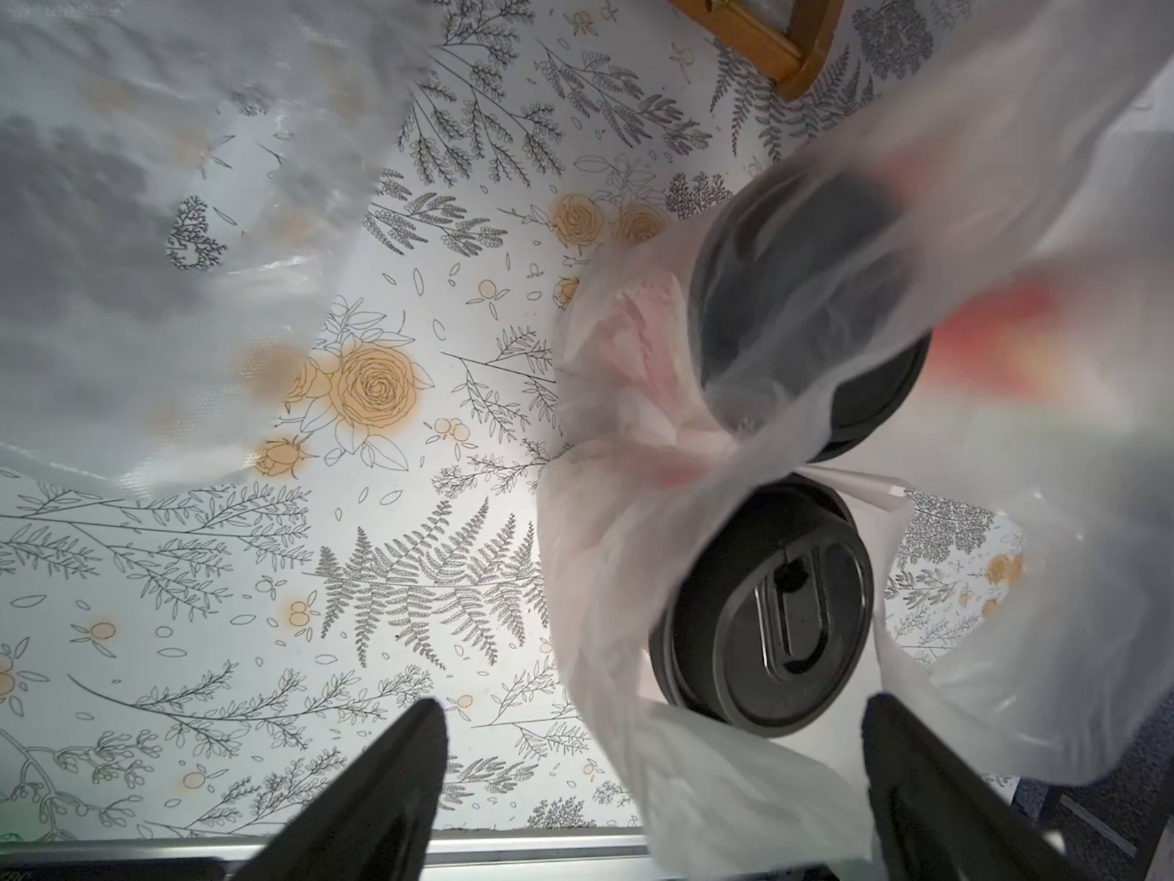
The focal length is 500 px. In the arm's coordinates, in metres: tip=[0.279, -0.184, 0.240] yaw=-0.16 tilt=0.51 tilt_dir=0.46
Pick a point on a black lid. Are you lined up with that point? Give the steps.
Black lid: pixel (760, 631)
Where the gripper would land: (490, 463)
Error right in the picture ≈ 0.054 m
Error up in the picture ≈ -0.015 m
Picture right, in the arm's axes = (cos(yaw), sin(yaw)) = (cos(-0.16), sin(-0.16)) = (0.987, -0.159)
Picture up, in the arm's axes = (-sin(yaw), cos(yaw)) = (0.159, 0.987)
Move = error right * picture right + error up * picture up = 0.054 * (0.987, -0.159) + (-0.015) * (0.159, 0.987) = (0.051, -0.023) m
New position = tip + move = (0.279, -0.184) + (0.051, -0.023) = (0.330, -0.207) m
Distance to move = sqrt(0.051^2 + (-0.023)^2) = 0.056 m
Lined up (within 0.02 m)? 0.056 >= 0.02, so no
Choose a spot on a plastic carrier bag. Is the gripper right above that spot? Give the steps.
Plastic carrier bag: pixel (119, 365)
Where the gripper would land: (490, 463)
Error right in the picture ≈ -0.157 m
Error up in the picture ≈ 0.058 m
Picture right, in the arm's axes = (cos(yaw), sin(yaw)) = (cos(-0.16), sin(-0.16)) = (0.987, -0.159)
Picture up, in the arm's axes = (-sin(yaw), cos(yaw)) = (0.159, 0.987)
Move = error right * picture right + error up * picture up = -0.157 * (0.987, -0.159) + 0.058 * (0.159, 0.987) = (-0.146, 0.082) m
New position = tip + move = (0.279, -0.184) + (-0.146, 0.082) = (0.133, -0.102) m
Distance to move = sqrt((-0.146)^2 + 0.082^2) = 0.167 m
Lined up (within 0.02 m)? 0.167 >= 0.02, so no
